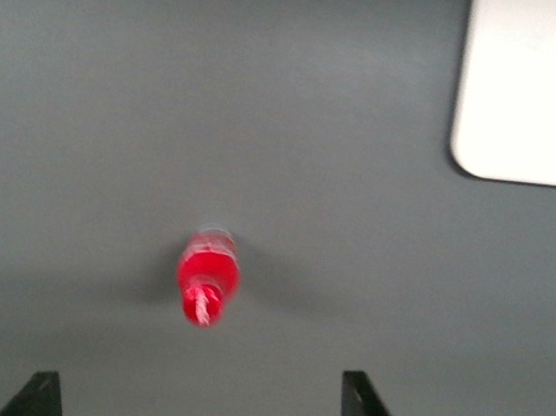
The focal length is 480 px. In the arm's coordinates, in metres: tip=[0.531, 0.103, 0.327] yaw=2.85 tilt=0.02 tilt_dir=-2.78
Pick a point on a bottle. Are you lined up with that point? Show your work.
Bottle: at (208, 270)
Where the gripper would land: (213, 231)
Gap right in the image ≈ -0.003 m
Gap up in the image ≈ -0.019 m
Image right, in the arm's axes = (cos(yaw), sin(yaw)) = (cos(2.85), sin(2.85)) = (-0.958, 0.287)
Image up, in the arm's axes = (-sin(yaw), cos(yaw)) = (-0.287, -0.958)
Move = gap right · image right + gap up · image up = -0.003 · (-0.958, 0.287) + (-0.019) · (-0.287, -0.958) = (0.008, 0.017) m
Target = tip + move = (0.531, 0.103) + (0.008, 0.017) = (0.539, 0.120) m
Distance to move = √(0.008² + 0.017²) = 0.019 m
Lined up (within 0.02 m)? 0.019 < 0.02, so yes
